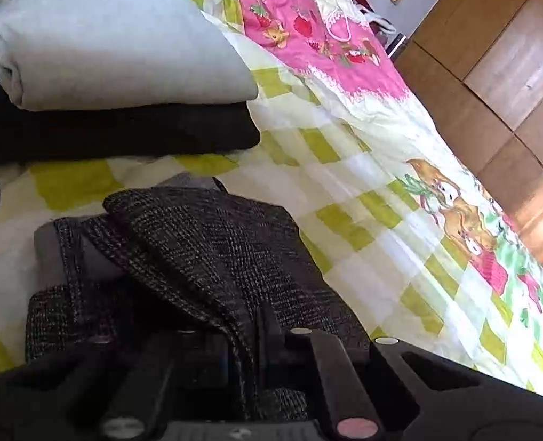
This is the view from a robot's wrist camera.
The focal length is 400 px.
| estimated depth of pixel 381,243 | 388 millimeters |
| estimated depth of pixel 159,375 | 73 millimeters |
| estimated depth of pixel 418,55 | 2111 millimeters |
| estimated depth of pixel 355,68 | 993 millimeters |
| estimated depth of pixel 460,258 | 516 millimeters |
